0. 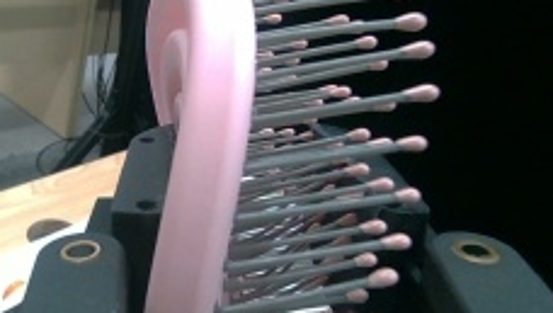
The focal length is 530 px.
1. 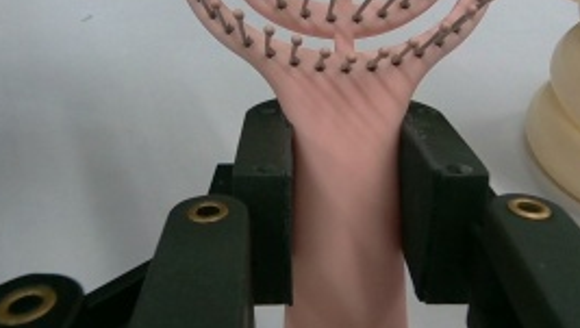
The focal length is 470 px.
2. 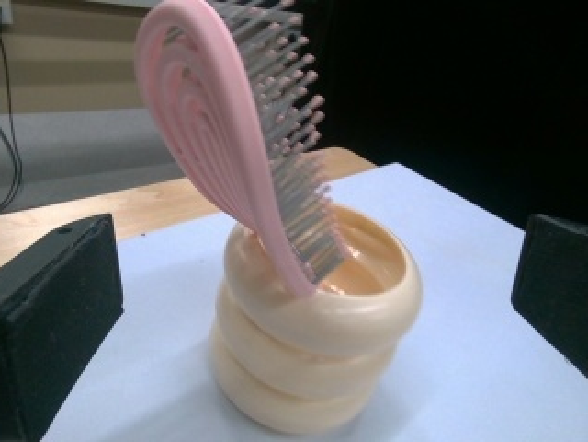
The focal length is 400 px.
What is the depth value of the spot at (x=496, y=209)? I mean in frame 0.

118.2cm, roughly.

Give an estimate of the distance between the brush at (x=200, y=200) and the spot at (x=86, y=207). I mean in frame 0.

Just about 48.0cm.

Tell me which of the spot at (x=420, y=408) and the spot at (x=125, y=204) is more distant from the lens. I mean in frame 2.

the spot at (x=125, y=204)

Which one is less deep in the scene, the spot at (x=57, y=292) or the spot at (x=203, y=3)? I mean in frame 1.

The spot at (x=57, y=292) is nearer.

